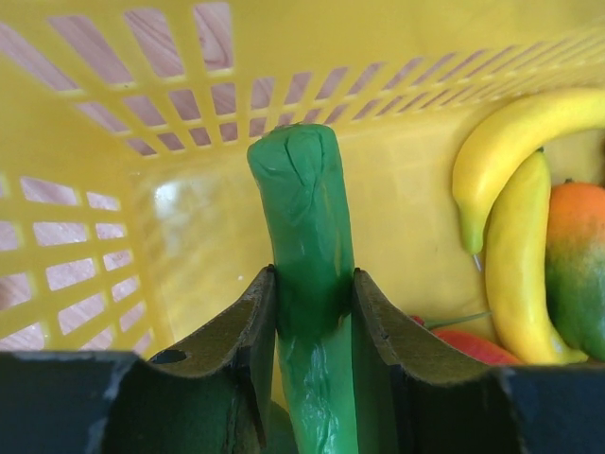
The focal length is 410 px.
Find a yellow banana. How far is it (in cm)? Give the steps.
Location: (541, 117)
Edges: (458, 206), (592, 88)
Size in the image = sqrt((592 - 458)**2 + (206 - 88)**2) = 179 px
Physical size ~ 12.2 cm
Depth = focal length * physical size / size in the image = 410 * 12.2 / 179 = 27.9 cm
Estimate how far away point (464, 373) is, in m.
0.064
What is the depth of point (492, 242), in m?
0.274
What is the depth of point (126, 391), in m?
0.033
